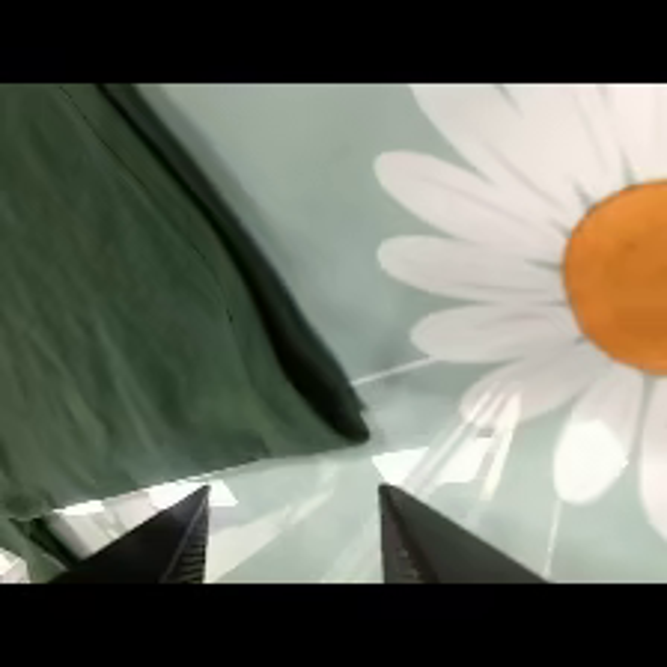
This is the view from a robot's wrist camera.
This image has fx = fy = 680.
the spot at (463, 445) camera range	19.7 cm.
estimated 3D distance, the spot at (463, 445) to the spot at (162, 254)	11.5 cm.
measured distance the spot at (528, 537) to the spot at (245, 367)	10.6 cm.
depth reading for the spot at (245, 367)	23.9 cm.
Euclidean the spot at (498, 540)–the spot at (611, 361)	8.5 cm.
the spot at (287, 323) z distance from camera	21.2 cm.
